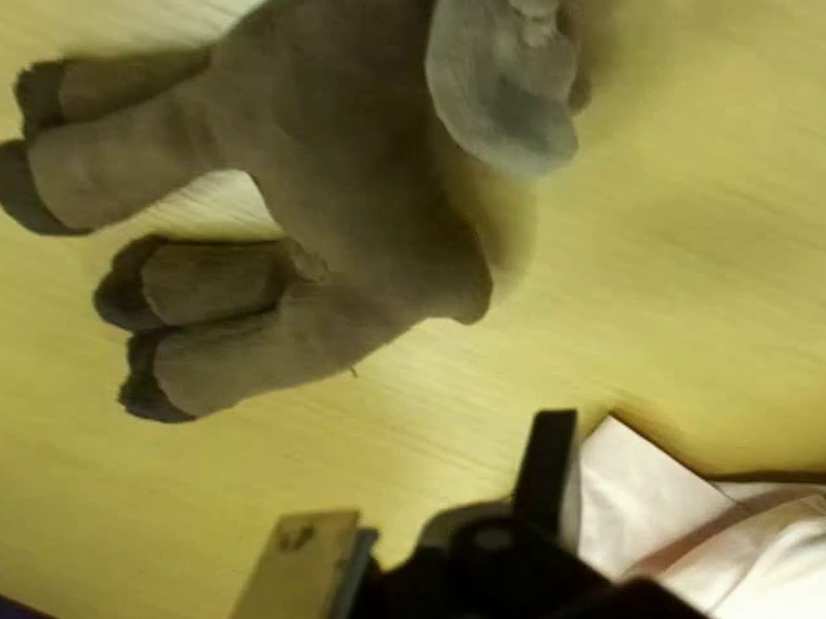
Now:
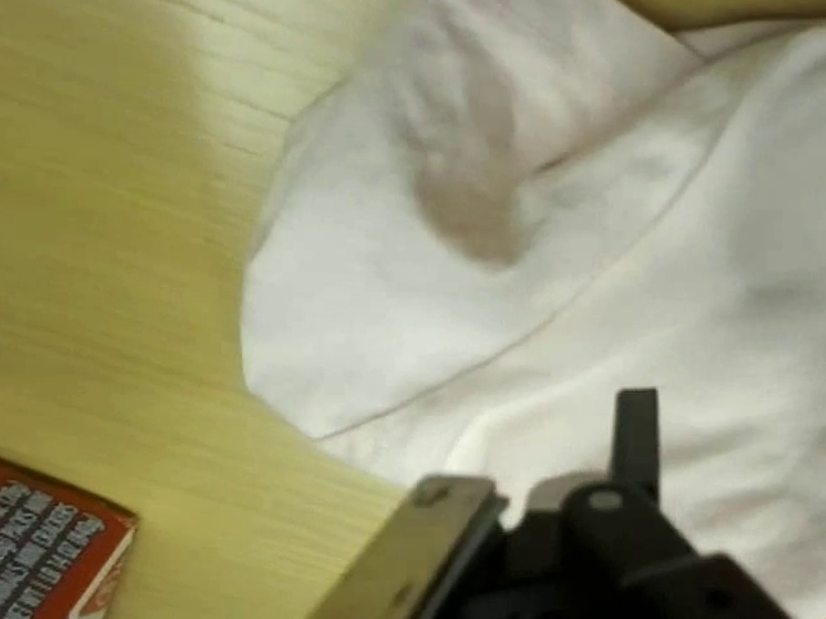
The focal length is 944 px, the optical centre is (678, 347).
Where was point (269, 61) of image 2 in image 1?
[470, 481]
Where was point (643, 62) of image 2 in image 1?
[700, 506]
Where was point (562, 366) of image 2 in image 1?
out of view
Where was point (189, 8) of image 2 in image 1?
[427, 454]
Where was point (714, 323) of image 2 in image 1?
out of view
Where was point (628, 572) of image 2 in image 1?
on the gripper
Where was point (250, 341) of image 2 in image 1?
out of view
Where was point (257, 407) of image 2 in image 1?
out of view
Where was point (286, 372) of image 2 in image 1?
out of view
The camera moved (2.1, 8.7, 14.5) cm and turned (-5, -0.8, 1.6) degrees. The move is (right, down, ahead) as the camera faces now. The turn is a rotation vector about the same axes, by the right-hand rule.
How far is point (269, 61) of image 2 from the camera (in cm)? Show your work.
Match in image 1: (470, 481)
Lens distortion: small
With the camera's turn undone = (470, 481) rotated by (5, 0.8, -1.6) degrees = (488, 403)
Disparity in y = 403 - 61 = 342 px
Pixels from centre = 403 - 347 = 56 px
Depth = (focal length * move down - pixels from centre * move ahead) / disparity = (944 * 8.7 - 56 * 14.5) / 342 = (8212.8 - 812) / 342 = 7400.8 / 342 = 21.6 cm
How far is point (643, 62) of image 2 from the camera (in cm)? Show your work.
Match in image 1: (700, 506)
Lens distortion: small
With the camera's turn undone = (700, 506) rotated by (5, 0.8, -1.6) degrees = (716, 422)
Disparity in y = 422 - 62 = 360 px
Pixels from centre = 422 - 347 = 75 px
Depth = (focal length * move down - pixels from centre * move ahead) / disparity = (944 * 8.7 - 75 * 14.5) / 360 = (8212.8 - 1087.5) / 360 = 7125.3 / 360 = 19.8 cm
